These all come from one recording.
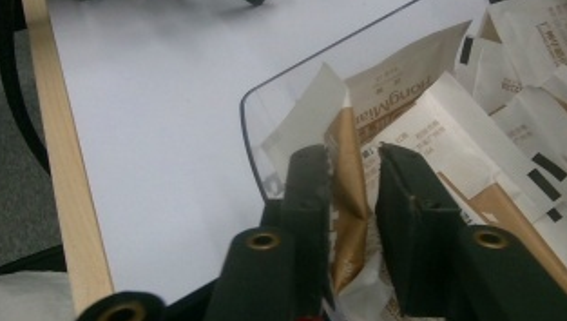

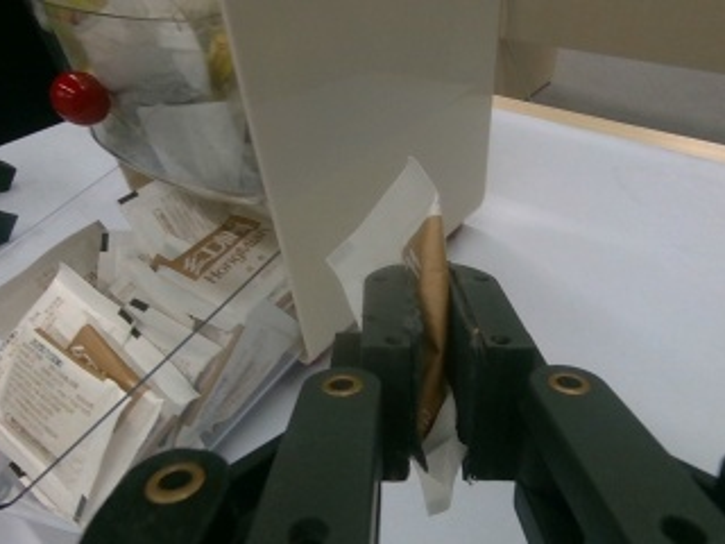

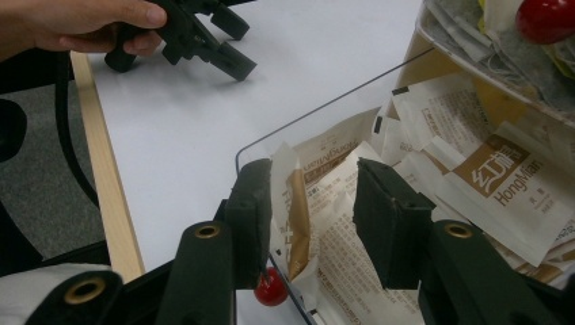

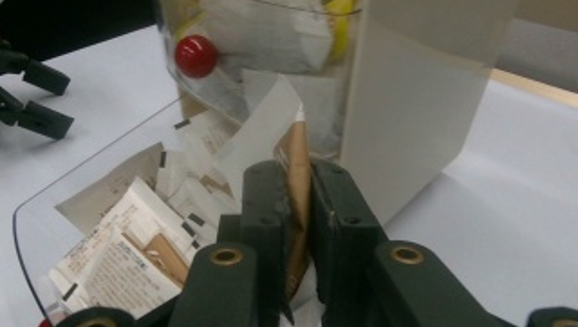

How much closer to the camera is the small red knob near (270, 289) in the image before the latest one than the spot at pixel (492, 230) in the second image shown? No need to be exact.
18 cm
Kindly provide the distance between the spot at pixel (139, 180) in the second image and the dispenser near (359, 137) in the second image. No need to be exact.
roughly 13 cm
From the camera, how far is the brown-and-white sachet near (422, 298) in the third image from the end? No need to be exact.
roughly 10 cm
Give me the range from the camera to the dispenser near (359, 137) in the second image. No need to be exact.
roughly 19 cm
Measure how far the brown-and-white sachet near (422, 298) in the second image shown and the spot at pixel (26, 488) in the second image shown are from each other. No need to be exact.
roughly 17 cm
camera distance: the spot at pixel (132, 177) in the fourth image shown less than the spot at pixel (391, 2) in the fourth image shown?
no
